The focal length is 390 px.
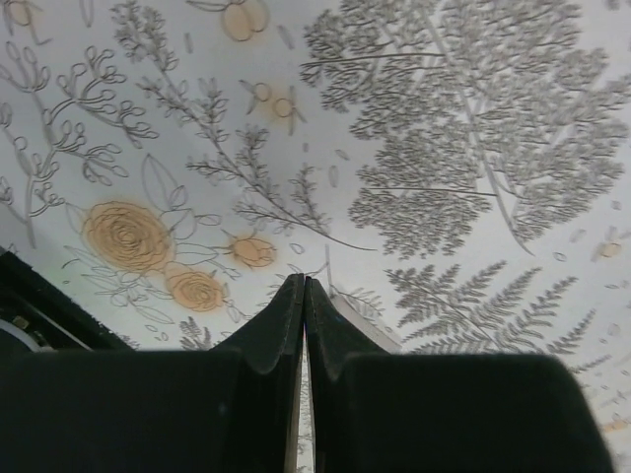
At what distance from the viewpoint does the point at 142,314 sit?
20.3 centimetres

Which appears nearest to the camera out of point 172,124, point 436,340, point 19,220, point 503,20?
point 503,20

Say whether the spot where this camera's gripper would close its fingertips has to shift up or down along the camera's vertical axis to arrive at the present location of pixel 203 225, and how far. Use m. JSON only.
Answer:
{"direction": "up", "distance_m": 0.025}

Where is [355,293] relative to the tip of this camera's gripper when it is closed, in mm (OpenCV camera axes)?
(25, 8, 42)

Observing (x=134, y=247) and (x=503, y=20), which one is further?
(x=134, y=247)

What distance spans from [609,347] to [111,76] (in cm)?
27.4

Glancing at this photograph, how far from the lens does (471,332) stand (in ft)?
0.675

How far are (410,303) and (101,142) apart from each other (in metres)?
0.155

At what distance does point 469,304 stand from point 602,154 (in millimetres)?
87

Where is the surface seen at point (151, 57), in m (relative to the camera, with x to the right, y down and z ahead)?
(-0.053, -0.062, 0.130)

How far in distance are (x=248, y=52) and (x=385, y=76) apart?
0.047 meters

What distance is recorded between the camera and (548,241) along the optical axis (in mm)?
171

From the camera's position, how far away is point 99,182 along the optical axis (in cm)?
15.8

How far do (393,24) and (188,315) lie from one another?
0.162m

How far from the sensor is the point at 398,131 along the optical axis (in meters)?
0.143

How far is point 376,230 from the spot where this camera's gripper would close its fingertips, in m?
0.043

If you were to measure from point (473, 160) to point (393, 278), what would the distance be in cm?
6.5

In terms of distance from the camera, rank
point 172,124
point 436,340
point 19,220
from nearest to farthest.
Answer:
point 172,124, point 19,220, point 436,340

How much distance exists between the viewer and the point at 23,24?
0.411 feet

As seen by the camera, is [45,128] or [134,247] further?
[134,247]

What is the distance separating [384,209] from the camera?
0.534ft

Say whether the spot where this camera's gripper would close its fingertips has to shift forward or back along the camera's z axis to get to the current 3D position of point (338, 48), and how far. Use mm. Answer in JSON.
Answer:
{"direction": "back", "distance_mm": 22}

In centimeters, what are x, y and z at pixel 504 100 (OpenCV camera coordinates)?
(7.0, -5.0, 13.6)

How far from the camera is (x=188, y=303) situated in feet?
0.647

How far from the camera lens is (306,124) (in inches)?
5.62

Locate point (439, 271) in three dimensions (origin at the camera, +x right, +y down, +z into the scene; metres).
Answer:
(0.062, 0.015, 0.182)

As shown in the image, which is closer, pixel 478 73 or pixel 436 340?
pixel 478 73
